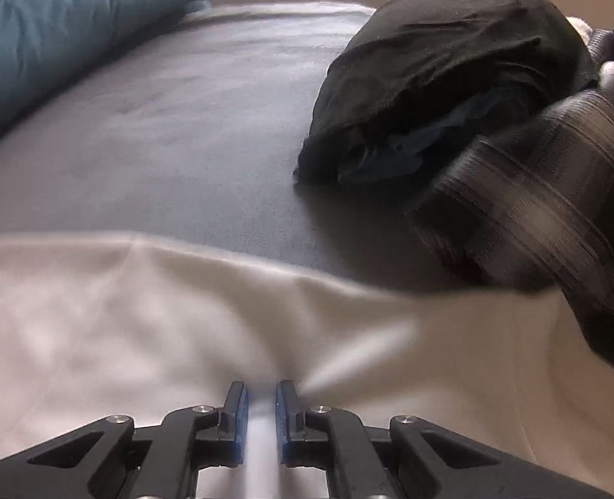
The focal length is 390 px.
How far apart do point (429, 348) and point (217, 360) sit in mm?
79

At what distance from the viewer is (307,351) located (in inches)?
5.53

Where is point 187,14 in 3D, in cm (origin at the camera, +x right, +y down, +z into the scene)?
(-21.4, -46.7, 64.3)

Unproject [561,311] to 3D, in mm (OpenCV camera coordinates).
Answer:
(89, 18, 115)

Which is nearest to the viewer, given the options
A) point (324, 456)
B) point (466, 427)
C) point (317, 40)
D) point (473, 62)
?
point (324, 456)

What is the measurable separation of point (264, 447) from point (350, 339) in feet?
0.173

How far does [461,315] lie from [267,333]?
0.244ft

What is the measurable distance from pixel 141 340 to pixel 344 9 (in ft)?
2.120

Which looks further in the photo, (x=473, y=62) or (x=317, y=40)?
(x=317, y=40)

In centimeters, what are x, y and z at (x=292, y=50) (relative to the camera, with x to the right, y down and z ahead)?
(-1.1, -23.7, 42.4)

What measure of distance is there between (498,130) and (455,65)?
0.033 meters

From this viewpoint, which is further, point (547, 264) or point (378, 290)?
point (378, 290)

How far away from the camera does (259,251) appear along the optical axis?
18.7 centimetres

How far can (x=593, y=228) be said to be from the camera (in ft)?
0.357

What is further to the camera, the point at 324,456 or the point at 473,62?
the point at 473,62

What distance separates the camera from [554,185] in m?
0.115

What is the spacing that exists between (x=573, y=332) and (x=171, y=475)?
0.129 meters

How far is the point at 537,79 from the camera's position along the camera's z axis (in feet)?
0.429

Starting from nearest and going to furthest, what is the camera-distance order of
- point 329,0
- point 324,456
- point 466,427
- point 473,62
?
point 324,456 < point 466,427 < point 473,62 < point 329,0

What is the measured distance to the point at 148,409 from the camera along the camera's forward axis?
0.126 m

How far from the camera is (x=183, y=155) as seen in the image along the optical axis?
0.266 m

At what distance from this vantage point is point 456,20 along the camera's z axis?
0.538ft

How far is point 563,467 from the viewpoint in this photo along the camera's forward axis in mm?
98
